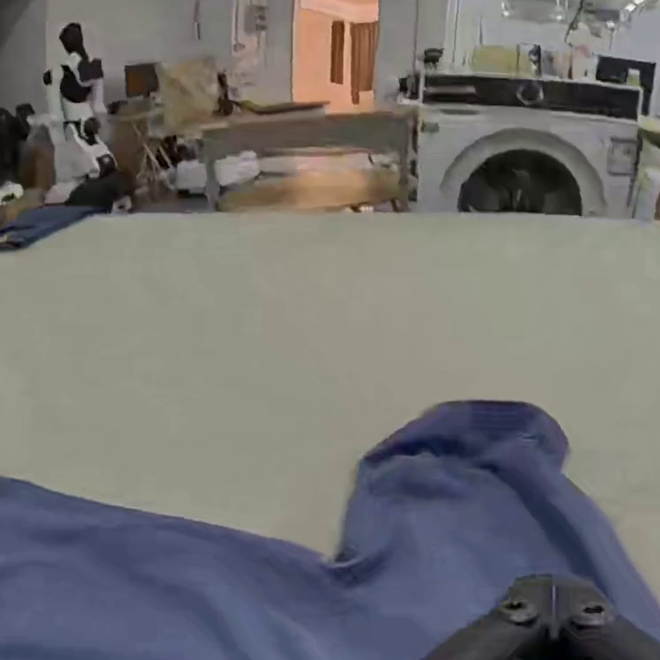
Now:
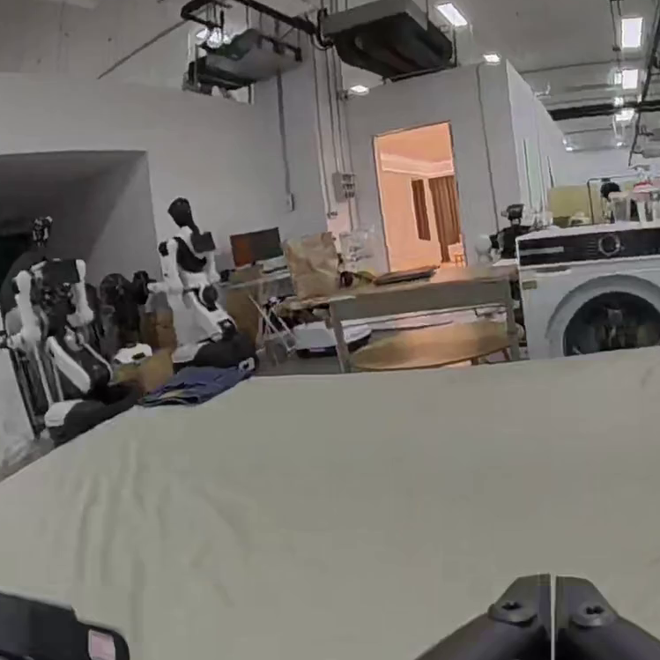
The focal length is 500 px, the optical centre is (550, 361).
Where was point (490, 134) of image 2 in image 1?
out of view
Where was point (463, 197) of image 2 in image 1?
[382, 43]
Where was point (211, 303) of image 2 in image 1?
[91, 136]
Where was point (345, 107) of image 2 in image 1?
out of view
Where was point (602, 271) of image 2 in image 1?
[517, 123]
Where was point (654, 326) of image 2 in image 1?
[565, 195]
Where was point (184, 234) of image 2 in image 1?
[72, 62]
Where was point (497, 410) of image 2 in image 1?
[353, 269]
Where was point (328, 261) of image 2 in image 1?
[205, 84]
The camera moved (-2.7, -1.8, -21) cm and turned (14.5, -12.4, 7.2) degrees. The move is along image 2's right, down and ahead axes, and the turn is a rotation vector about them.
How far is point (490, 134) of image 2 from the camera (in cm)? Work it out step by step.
Same point in image 1: out of view, so can't triangulate
Estimated depth ≈ 607.2 cm
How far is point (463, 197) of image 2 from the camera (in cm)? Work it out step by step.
Same point in image 1: (382, 43)
Lens distortion: too large to triangulate
Estimated depth ≈ 631.9 cm
